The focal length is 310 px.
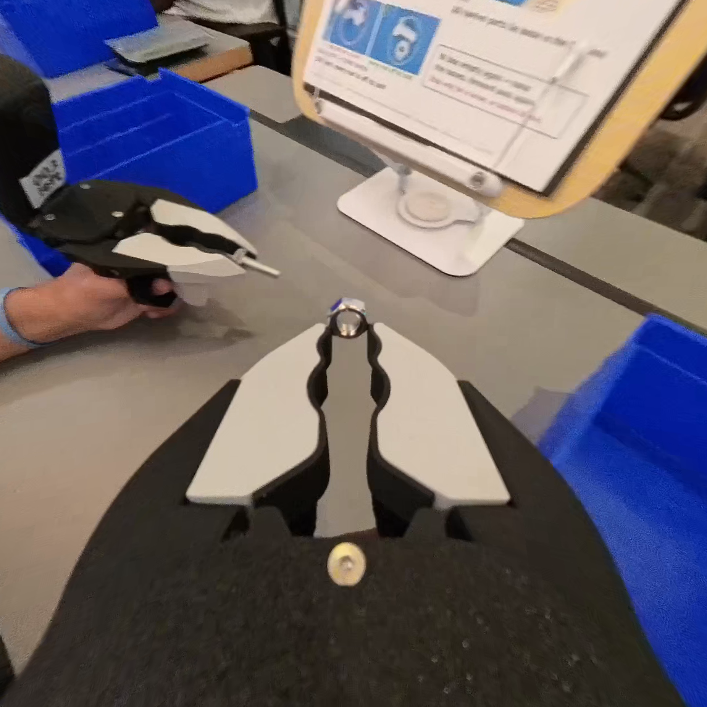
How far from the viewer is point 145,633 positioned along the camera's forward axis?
0.042m

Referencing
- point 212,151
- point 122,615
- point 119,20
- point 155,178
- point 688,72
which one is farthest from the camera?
point 119,20

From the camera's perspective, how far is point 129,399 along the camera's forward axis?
0.968 feet

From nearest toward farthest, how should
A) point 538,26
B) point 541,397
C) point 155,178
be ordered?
point 538,26 → point 541,397 → point 155,178

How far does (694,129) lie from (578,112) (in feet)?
9.589

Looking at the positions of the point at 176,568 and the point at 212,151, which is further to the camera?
the point at 212,151

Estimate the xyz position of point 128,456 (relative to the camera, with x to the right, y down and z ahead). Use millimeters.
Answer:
(-197, 90, 269)

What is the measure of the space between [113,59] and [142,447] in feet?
3.003

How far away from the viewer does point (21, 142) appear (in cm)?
18.6

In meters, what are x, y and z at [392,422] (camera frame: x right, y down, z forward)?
(0.010, 0.018, 0.080)

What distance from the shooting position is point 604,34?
19.9 centimetres

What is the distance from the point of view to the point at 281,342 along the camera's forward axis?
329 mm

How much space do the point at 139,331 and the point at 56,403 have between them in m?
0.097

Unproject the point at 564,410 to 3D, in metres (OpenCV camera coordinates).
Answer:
(0.187, 0.050, 0.274)

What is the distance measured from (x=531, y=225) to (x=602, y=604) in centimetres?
47.5

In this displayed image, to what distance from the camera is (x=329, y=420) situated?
11.24 inches

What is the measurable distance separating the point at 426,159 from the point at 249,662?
31.6 centimetres

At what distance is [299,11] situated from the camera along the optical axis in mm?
1007

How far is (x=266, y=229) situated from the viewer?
1.388 feet

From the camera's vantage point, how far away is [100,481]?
0.258m

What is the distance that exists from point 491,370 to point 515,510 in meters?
0.272

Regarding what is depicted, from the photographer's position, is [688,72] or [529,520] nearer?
[529,520]

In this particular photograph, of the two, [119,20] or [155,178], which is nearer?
[155,178]
